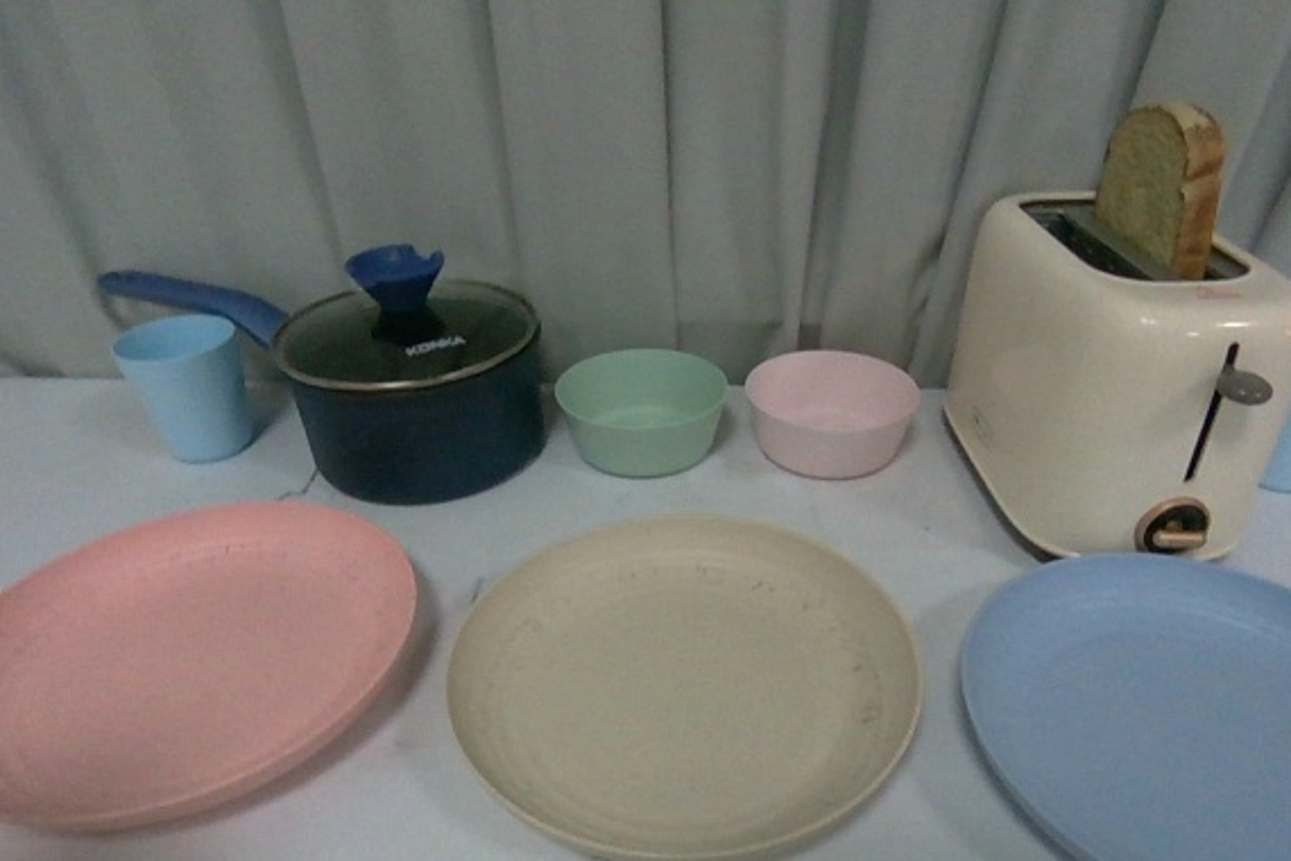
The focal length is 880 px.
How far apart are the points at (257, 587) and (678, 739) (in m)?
0.258
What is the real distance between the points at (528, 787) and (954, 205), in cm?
46.7
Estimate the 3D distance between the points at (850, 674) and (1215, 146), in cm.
34.0
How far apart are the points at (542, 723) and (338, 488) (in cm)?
25.1
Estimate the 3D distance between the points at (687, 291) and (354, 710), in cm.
38.4
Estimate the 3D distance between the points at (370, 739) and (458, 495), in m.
0.245
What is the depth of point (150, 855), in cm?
37.5
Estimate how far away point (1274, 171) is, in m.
0.583
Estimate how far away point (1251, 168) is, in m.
0.563
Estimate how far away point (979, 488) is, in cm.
58.2
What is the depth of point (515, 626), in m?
0.460
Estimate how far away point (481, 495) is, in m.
0.606
